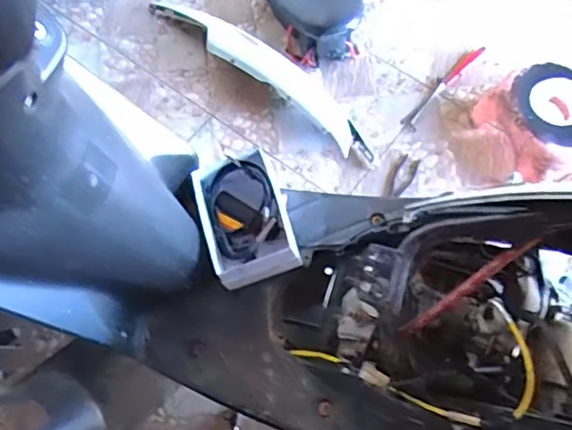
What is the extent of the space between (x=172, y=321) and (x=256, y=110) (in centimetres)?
67.5

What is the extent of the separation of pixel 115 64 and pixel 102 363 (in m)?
0.831

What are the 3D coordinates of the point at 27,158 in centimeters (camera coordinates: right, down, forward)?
(-27.6, -6.0, 60.3)

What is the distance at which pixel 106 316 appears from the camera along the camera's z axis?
34.27 inches

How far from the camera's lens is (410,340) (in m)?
0.719

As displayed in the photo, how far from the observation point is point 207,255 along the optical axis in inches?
38.16

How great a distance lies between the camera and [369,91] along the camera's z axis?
150.7cm

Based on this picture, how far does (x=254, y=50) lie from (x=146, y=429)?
35.73 inches

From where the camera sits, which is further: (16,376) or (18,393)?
(16,376)

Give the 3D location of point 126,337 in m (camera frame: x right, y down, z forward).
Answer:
(-0.263, 0.200, 0.926)

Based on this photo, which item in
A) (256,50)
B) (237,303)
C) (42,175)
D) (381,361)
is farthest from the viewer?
(256,50)

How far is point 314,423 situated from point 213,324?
24.0 cm

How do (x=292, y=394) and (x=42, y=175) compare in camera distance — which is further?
(x=292, y=394)

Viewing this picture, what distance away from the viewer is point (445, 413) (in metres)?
0.652

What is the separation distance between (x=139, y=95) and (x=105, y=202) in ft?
2.712

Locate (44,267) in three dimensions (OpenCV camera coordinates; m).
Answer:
(-0.324, 0.071, 0.759)

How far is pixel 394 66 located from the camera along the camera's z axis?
1.540m

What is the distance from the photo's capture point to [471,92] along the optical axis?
148.4cm

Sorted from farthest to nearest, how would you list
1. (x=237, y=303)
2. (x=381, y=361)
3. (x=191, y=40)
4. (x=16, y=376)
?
(x=191, y=40), (x=16, y=376), (x=237, y=303), (x=381, y=361)

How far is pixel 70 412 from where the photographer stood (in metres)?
1.029

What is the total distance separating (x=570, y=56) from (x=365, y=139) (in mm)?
582

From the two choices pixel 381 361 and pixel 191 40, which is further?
pixel 191 40

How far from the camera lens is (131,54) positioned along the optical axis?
5.026ft
